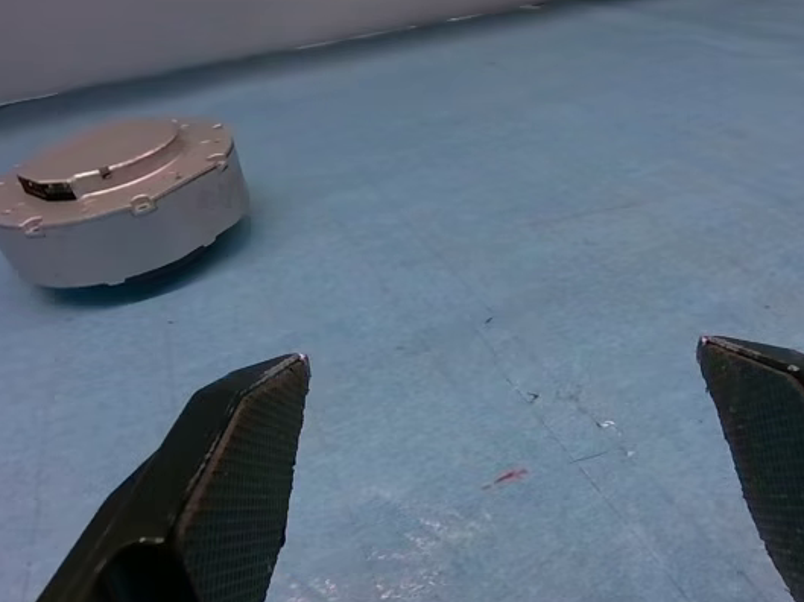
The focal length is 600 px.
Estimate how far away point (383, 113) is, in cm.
42.1
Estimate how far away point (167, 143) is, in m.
0.260
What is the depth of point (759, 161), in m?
0.321
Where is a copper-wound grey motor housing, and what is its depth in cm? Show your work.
Position in the image: (120, 201)
Endpoints: (2, 248), (236, 155)
Size in the image = sqrt((236 - 2)**2 + (248 - 155)**2) = 252 px
Actual size ~ 10.3 cm
Distance = focal length * actual size / size in the image = 600 * 10.3 / 252 = 24.5 cm
